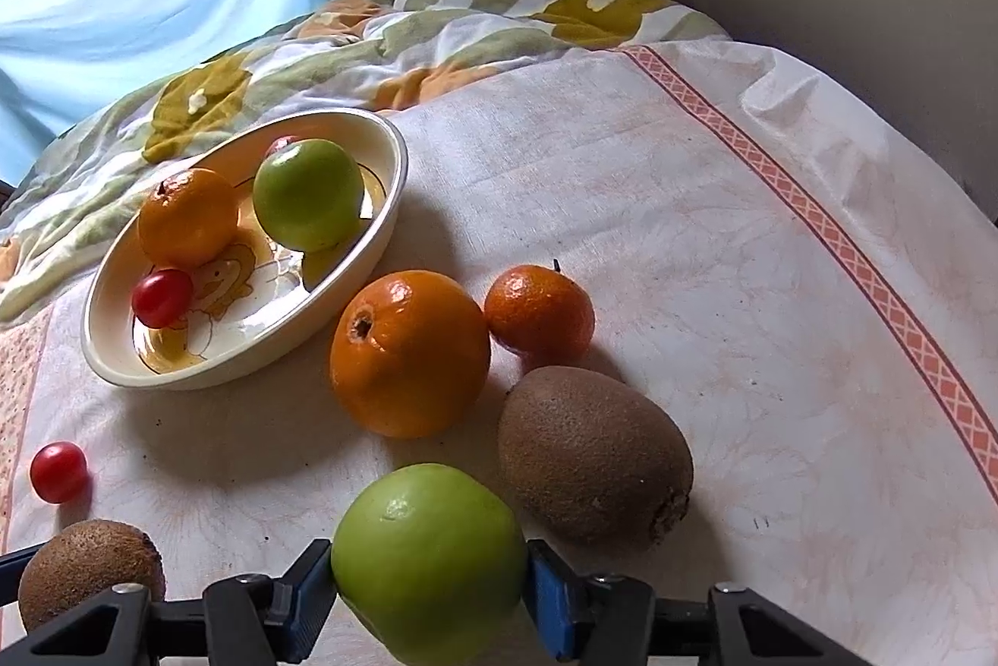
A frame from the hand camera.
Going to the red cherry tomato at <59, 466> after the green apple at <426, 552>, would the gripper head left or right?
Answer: Left
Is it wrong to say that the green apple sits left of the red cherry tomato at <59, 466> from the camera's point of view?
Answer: Yes
